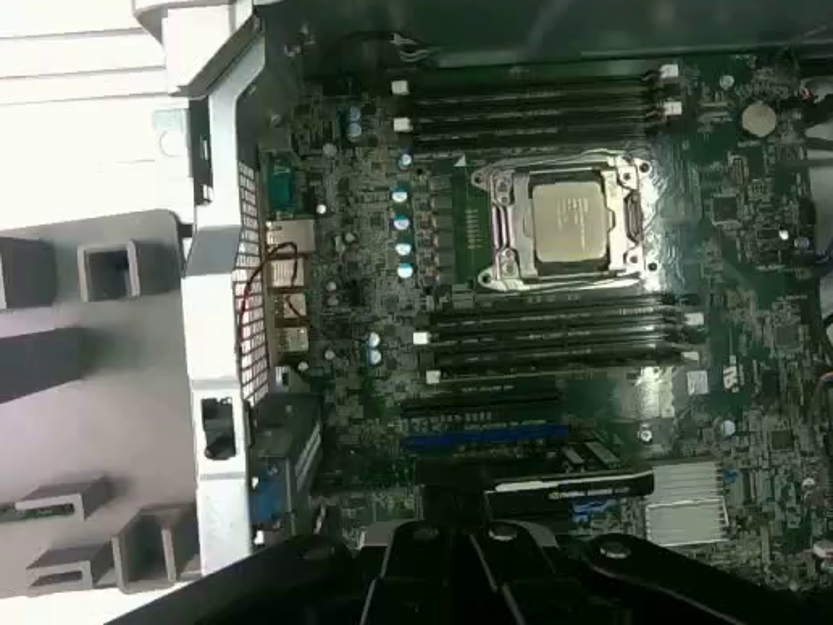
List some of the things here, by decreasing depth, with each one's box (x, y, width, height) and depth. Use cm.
- black memory slot: [410, 121, 250, 32], 36.0 cm
- green computer motherboard: [260, 55, 573, 534], 35.5 cm
- black memory slot: [433, 321, 255, 34], 35.3 cm

